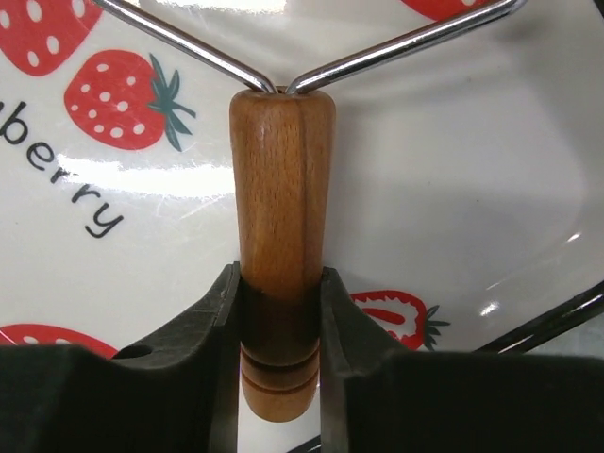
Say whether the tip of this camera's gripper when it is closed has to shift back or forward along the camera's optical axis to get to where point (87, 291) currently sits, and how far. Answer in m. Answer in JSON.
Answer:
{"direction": "forward", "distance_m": 0.018}

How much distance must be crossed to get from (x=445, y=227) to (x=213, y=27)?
0.100 metres

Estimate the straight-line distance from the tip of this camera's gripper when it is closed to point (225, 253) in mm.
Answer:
25

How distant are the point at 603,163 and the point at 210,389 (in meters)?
0.136

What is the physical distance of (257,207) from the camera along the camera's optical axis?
0.375 ft

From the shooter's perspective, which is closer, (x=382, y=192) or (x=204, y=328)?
(x=204, y=328)

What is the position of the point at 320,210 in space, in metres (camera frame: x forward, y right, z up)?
(0.119, 0.005, 0.004)

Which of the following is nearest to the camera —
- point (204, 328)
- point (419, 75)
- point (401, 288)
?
point (204, 328)

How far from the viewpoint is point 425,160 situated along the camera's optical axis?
5.25 inches

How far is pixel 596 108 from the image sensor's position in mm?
124

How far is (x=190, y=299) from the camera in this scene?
16.4 cm

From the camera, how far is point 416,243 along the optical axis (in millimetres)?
146

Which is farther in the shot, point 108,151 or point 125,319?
point 125,319

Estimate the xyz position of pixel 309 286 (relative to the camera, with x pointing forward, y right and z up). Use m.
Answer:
(0.126, 0.002, -0.018)

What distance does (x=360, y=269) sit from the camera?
0.151 meters

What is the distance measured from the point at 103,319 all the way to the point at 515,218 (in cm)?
16.6

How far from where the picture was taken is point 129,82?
0.133m

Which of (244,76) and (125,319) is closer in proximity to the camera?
(244,76)

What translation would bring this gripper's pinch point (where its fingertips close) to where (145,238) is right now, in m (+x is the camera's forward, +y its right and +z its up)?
(0.006, -0.054, 0.013)

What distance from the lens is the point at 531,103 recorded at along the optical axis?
0.124 m

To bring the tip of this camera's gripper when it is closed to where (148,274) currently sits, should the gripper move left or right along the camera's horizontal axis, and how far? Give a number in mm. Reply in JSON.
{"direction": "left", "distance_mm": 55}

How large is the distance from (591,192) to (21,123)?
196mm

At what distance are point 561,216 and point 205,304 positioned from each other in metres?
0.121

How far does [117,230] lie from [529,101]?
0.487ft

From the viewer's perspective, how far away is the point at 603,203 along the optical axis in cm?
13.6

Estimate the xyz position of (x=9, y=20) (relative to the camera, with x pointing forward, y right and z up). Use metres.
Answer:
(0.129, -0.093, 0.066)

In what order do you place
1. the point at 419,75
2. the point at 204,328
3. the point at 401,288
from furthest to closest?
the point at 401,288, the point at 419,75, the point at 204,328
